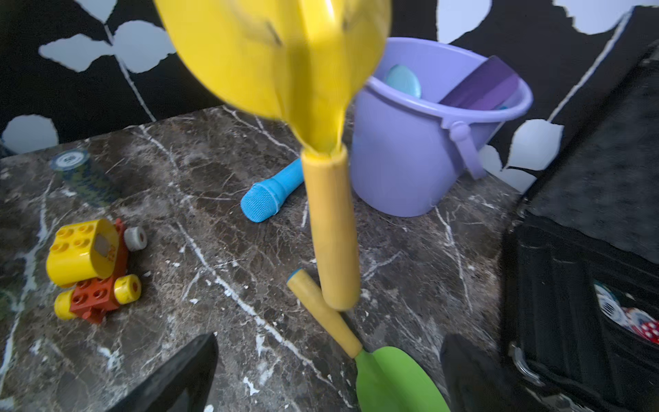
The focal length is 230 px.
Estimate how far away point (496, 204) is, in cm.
41.1
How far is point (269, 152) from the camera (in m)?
0.43
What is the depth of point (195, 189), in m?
0.36
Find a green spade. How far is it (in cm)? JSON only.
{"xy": [392, 381], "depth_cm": 23.1}
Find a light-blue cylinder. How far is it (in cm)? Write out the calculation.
Position in the image: (271, 192)
Opposite edges: (268, 179), (283, 204)
Apparent size = √((283 − 268)² + (204 − 179)²) = 29 px
Real size ≈ 3.9 cm
Depth = focal length × real size ÷ apparent size = 230 × 3.9 ÷ 29 = 30.9 cm
